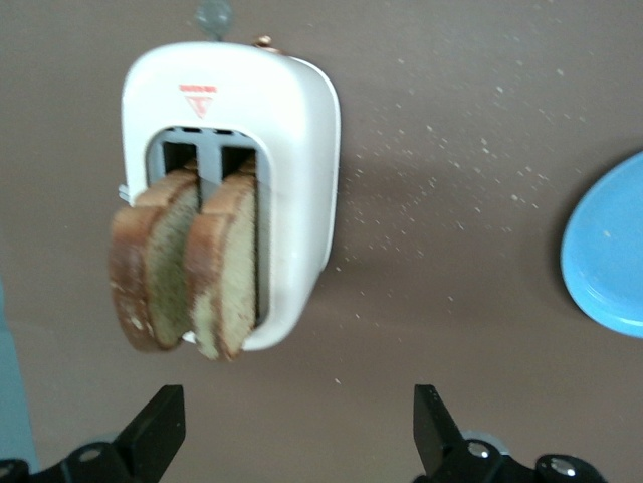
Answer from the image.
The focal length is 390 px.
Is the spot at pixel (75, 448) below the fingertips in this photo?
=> Yes
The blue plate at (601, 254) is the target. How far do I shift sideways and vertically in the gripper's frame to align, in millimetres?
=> 287 millimetres to the right, 34 millimetres up
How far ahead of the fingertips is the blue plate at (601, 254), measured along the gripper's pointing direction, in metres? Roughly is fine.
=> 0.23 metres
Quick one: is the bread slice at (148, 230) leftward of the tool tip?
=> Yes
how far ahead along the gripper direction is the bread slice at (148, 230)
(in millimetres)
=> 53 millimetres
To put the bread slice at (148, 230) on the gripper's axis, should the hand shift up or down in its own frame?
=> Up
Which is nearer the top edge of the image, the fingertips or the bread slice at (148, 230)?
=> The bread slice at (148, 230)
